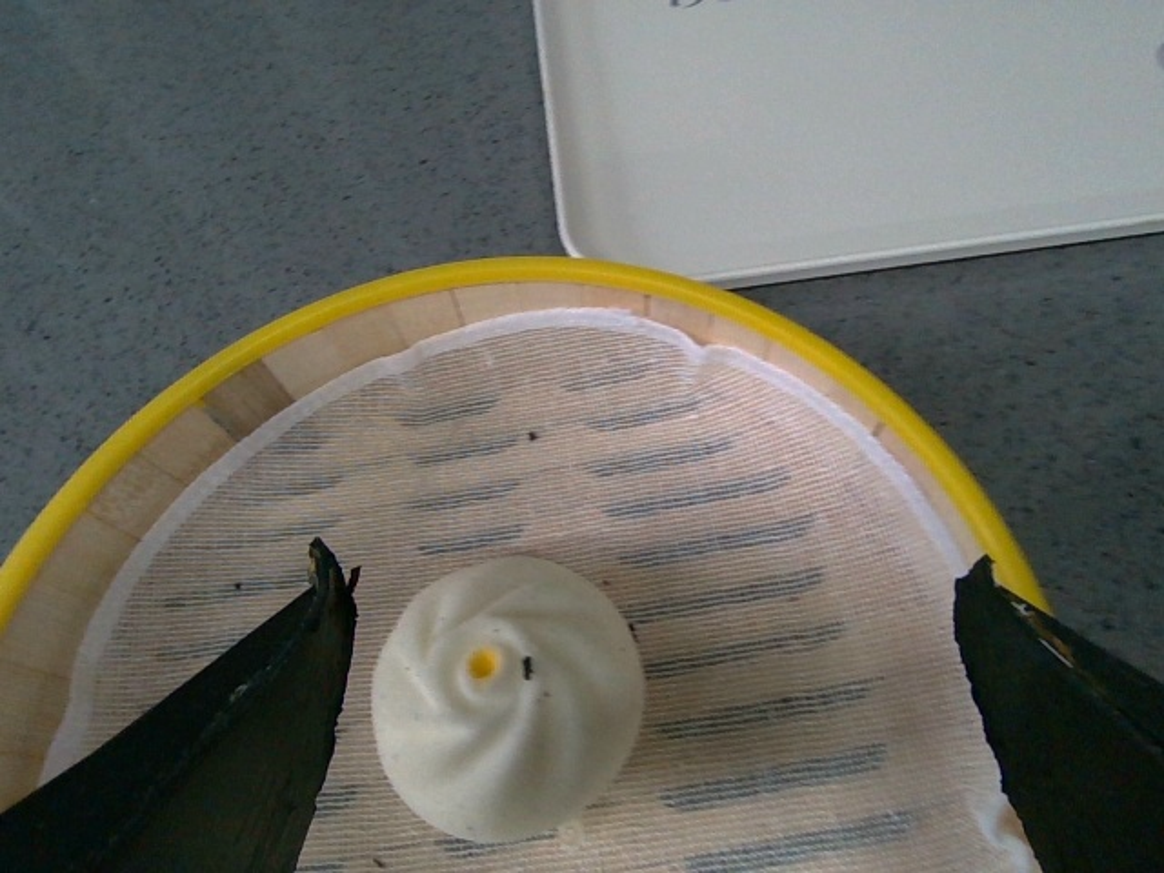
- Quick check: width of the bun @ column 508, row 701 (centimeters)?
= 5.4
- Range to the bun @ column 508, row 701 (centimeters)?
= 13.3
